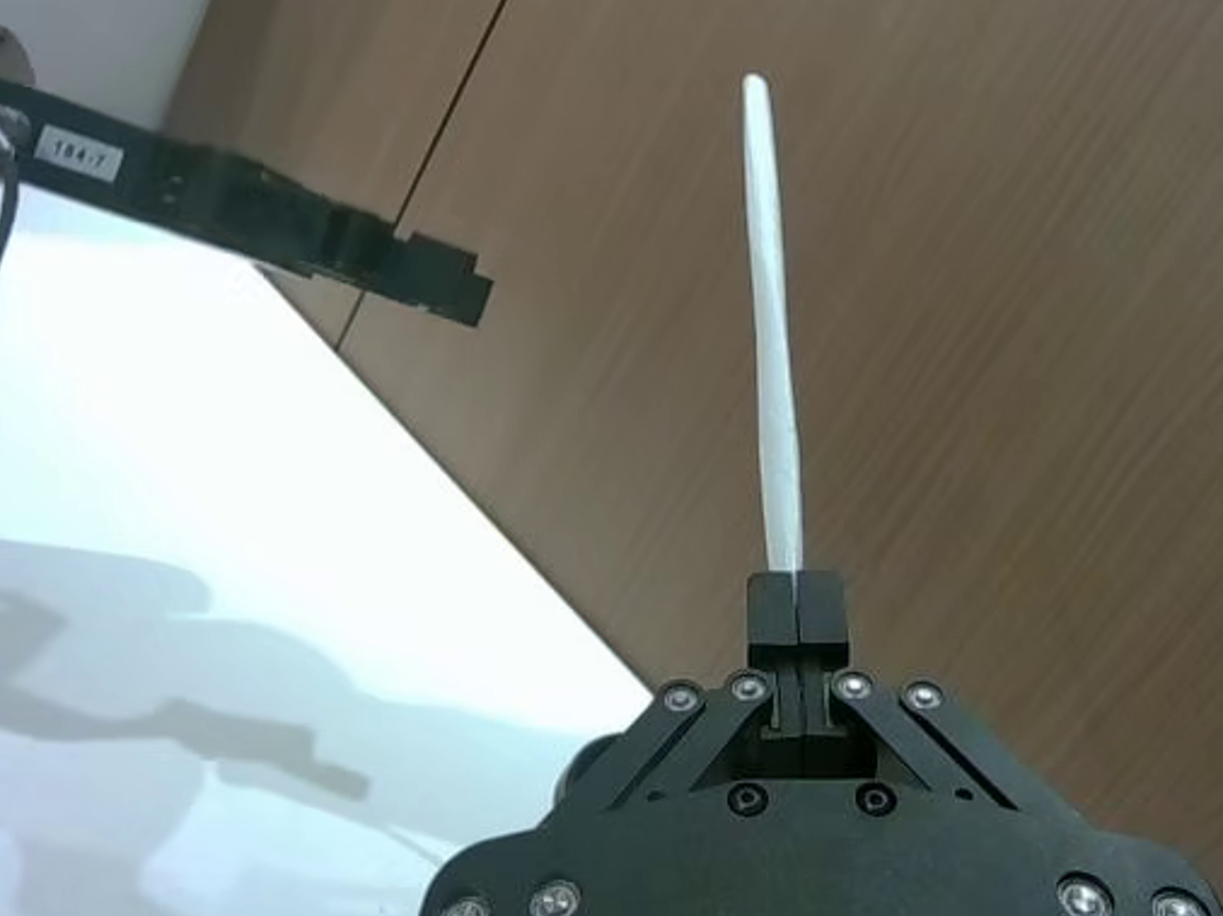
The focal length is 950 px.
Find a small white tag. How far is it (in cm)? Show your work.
Location: (90, 153)
Edges: (37, 140), (120, 167)
Span in pixels = sqrt((120 - 37)^2 + (167 - 140)^2) = 87 px
Actual span ≈ 2.2 cm
Distance from the camera = focal length * actual span / span in pixels = 950 * 2.2 / 87 = 24.0 cm
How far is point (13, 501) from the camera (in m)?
0.437
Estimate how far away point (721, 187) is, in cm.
56.3
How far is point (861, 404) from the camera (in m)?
0.511
